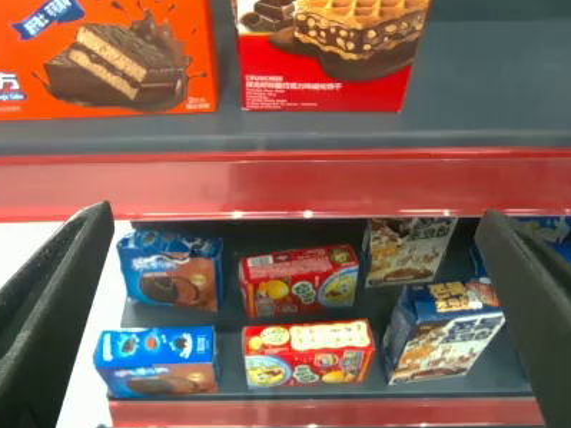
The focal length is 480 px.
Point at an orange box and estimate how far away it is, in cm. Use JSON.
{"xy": [30, 52], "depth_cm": 23.7}
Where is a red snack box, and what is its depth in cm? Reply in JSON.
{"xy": [296, 352], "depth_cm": 52.9}
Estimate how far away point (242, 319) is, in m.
0.623
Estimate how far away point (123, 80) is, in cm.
24.9
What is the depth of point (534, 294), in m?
0.101
